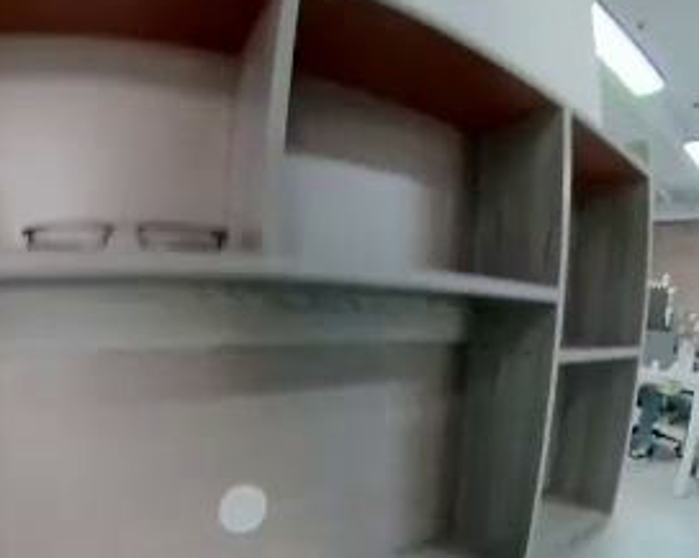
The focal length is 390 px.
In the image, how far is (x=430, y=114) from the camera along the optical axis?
0.467 metres

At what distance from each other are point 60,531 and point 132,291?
0.223m

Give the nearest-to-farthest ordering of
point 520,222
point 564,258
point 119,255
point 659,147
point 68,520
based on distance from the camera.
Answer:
point 119,255, point 68,520, point 564,258, point 520,222, point 659,147

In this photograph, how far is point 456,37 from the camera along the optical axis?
1.060 feet

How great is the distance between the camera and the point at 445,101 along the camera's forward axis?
1.426ft

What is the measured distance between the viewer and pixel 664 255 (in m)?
4.339

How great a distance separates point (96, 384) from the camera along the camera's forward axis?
0.959ft

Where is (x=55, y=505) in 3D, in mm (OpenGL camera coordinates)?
(-265, -176, -259)

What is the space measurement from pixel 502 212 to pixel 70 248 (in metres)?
0.447

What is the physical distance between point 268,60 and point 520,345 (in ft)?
1.205

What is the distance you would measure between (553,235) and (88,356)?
0.458 m

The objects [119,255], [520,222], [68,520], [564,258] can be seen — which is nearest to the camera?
[119,255]

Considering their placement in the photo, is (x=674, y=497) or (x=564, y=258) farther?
(x=674, y=497)

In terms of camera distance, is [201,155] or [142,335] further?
[201,155]

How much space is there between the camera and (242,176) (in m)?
0.296

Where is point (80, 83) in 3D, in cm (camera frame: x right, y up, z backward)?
(-22.6, 17.7, -30.2)

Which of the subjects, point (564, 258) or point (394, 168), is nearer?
point (564, 258)

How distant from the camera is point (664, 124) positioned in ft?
9.164

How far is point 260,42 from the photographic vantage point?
288mm

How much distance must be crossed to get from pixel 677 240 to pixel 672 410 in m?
2.862

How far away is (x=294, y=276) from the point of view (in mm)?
244

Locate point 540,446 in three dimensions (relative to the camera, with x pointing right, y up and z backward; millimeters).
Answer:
(213, -177, -367)

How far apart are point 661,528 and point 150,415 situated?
0.727 m
